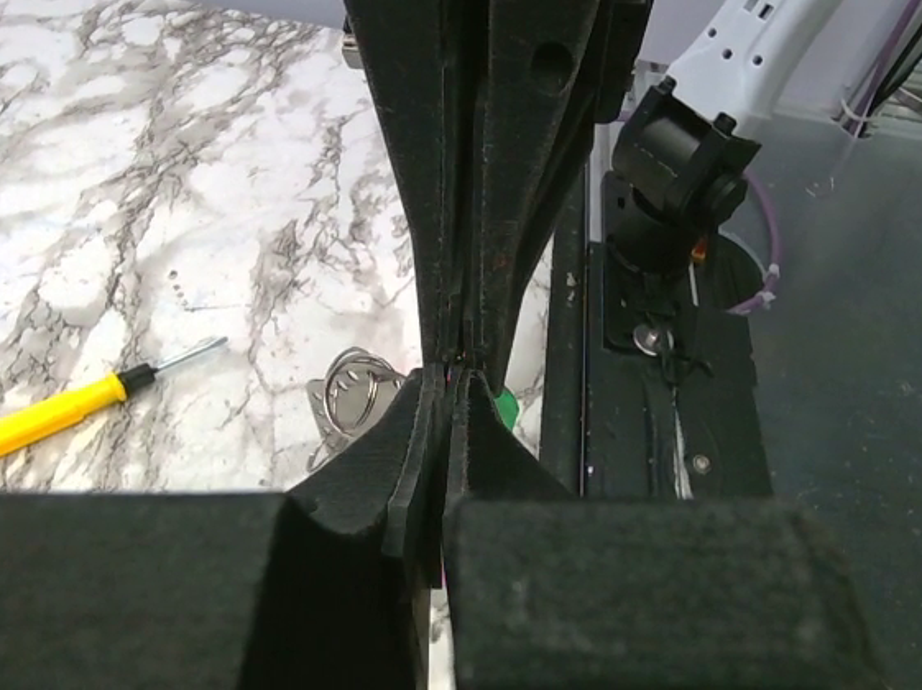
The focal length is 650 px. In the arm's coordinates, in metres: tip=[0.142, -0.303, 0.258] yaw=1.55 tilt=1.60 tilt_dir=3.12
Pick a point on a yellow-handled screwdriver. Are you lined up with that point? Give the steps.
Yellow-handled screwdriver: at (66, 409)
Spot straight below the gripper: (412, 650)
Offset right in the picture ≈ -0.209 m
Offset up in the picture ≈ 0.115 m
Picture right, in the arm's axes = (cos(yaw), sin(yaw)) = (cos(1.55), sin(1.55)) = (0.021, 1.000)
Picture up, in the arm's axes = (-sin(yaw), cos(yaw)) = (-1.000, 0.021)
Move = offset right × picture right + offset up × picture up = -0.209 × (0.021, 1.000) + 0.115 × (-1.000, 0.021) = (-0.119, -0.207) m
Goal = tip + move = (0.142, -0.303) + (-0.119, -0.207) = (0.023, -0.510) m
Distance to move = √((-0.119)² + (-0.207)²) = 0.239 m
Lined up (within 0.02 m)? 0.239 ≥ 0.02, so no
